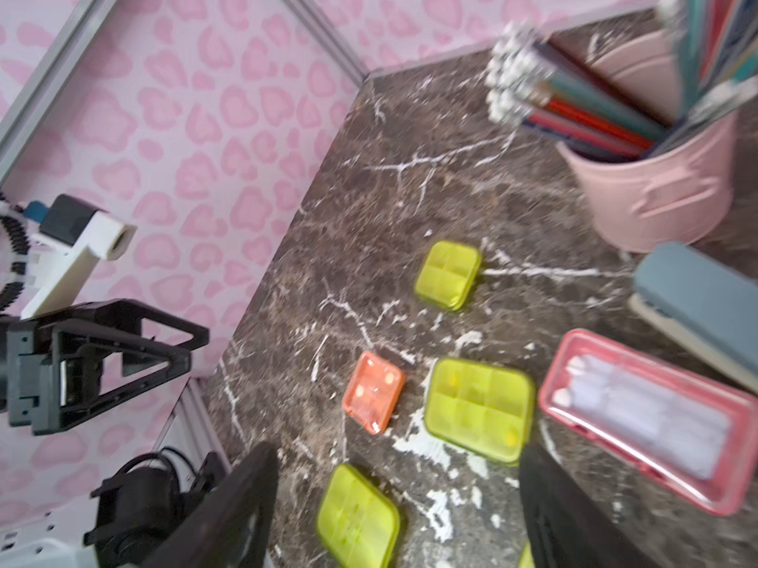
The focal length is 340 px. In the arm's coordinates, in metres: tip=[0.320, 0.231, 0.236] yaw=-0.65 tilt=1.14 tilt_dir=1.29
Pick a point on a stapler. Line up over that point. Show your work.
Stapler: pixel (752, 321)
Where the gripper would land: (585, 481)
Gap right in the picture: about 0.113 m
Gap up in the picture: about 0.067 m
Picture right, in the arm's axes = (cos(yaw), sin(yaw)) = (cos(-0.65), sin(-0.65)) = (0.796, -0.605)
Picture up, in the arm's axes = (-sin(yaw), cos(yaw)) = (0.605, 0.796)
Move = gap right * picture right + gap up * picture up = 0.113 * (0.796, -0.605) + 0.067 * (0.605, 0.796) = (0.130, -0.015) m
Goal = tip + move = (0.320, 0.231) + (0.130, -0.015) = (0.450, 0.216) m
Distance to move = sqrt(0.130^2 + (-0.015)^2) = 0.131 m
Lined up before the move (within 0.02 m)? 0.131 >= 0.02, so no
